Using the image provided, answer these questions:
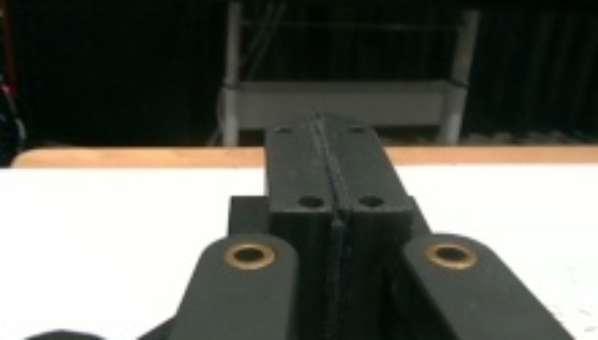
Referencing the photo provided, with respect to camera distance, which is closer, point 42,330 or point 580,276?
point 42,330

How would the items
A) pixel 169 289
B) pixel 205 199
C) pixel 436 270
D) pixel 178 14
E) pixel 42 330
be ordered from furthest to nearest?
1. pixel 178 14
2. pixel 205 199
3. pixel 169 289
4. pixel 42 330
5. pixel 436 270

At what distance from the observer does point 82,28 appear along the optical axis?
1.987 m

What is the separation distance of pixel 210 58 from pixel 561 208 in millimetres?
1665

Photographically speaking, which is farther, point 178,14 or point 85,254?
point 178,14

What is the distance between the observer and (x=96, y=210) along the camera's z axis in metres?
0.429

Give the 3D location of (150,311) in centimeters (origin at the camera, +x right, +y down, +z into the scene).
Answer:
(-8.2, 7.8, 31.9)

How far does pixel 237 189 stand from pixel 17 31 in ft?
6.048

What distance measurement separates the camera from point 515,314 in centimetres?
6.7

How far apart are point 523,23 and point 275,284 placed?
2892 millimetres

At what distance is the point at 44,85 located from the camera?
206.8 centimetres

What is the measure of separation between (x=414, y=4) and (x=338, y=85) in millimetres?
766

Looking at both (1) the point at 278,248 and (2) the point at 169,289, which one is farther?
(2) the point at 169,289

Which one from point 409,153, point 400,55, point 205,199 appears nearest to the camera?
point 205,199

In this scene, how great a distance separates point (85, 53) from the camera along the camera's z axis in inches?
79.47

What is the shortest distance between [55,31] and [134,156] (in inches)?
63.46

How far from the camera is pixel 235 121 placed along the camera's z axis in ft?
6.541

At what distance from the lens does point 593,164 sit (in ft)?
1.961

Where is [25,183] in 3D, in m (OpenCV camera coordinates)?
(-0.220, 0.011, 0.463)

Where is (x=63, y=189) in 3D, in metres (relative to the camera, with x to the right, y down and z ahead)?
(-0.186, 0.015, 0.458)

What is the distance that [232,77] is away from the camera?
1.924m

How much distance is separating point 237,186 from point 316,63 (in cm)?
208.3

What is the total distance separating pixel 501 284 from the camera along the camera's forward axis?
0.237 feet
